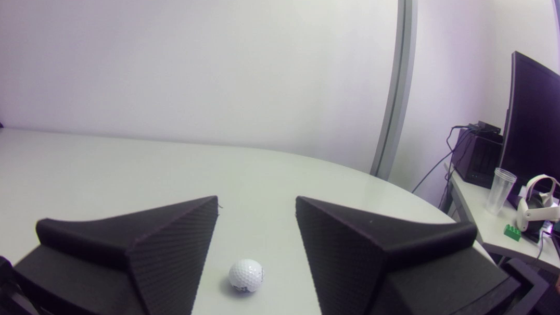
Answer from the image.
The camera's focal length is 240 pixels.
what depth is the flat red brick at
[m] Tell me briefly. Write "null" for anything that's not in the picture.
null

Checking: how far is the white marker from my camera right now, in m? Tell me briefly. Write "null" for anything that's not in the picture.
null

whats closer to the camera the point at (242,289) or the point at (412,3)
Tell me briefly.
The closer one is the point at (242,289).

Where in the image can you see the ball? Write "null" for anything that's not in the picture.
(246,275)

